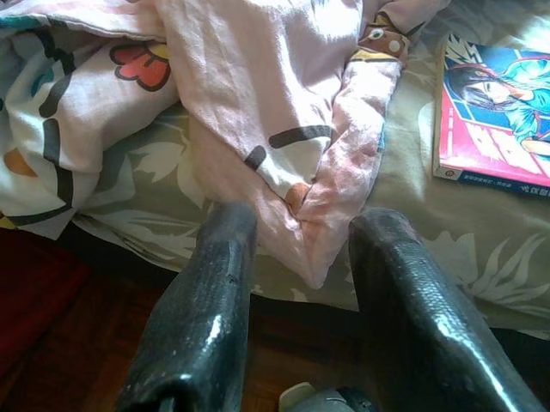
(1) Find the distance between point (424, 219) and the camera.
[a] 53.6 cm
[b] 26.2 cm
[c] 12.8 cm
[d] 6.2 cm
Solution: b
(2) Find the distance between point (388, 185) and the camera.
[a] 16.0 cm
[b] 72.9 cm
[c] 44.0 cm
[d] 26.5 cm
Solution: d
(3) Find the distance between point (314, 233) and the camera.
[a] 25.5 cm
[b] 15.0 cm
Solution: a
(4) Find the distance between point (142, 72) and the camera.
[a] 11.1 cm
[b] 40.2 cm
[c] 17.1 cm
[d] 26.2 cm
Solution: d
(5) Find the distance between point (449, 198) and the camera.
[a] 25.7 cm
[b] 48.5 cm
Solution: a
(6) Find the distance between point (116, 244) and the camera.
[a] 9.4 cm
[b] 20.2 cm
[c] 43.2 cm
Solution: c
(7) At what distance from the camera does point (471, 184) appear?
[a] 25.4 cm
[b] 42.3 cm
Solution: a
